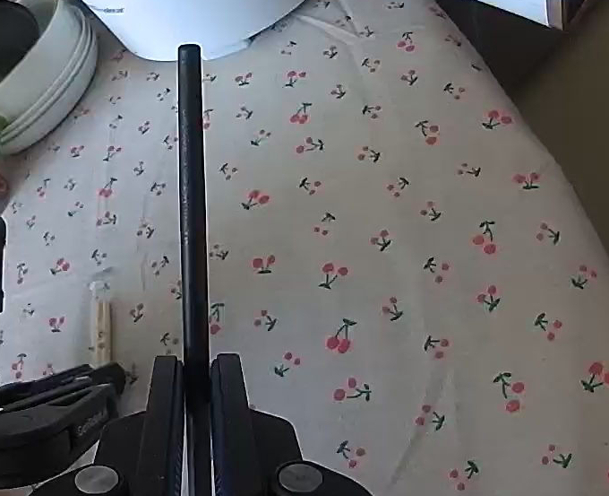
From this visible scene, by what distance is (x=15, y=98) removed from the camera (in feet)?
1.276

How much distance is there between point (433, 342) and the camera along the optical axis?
251 mm

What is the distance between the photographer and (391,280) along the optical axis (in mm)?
274

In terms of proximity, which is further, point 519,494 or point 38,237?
point 38,237

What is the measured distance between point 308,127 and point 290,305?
11.8 cm

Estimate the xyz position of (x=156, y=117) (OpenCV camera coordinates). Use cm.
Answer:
(-11.1, -9.9, 40.2)

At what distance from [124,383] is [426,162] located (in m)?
0.208

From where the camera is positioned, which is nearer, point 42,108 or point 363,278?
point 363,278

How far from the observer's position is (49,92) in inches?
15.98

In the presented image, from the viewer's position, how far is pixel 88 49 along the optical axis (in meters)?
0.431

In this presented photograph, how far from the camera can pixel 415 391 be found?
0.242 m

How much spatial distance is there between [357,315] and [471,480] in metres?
0.099

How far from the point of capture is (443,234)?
10.86 inches

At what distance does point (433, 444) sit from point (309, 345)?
81mm

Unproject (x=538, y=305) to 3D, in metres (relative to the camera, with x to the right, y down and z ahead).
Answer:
(0.109, 0.026, 0.238)

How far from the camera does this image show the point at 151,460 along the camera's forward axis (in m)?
0.087

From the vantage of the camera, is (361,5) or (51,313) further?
(361,5)

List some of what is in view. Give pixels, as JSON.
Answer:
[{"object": "black chopstick", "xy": [191, 211]}]
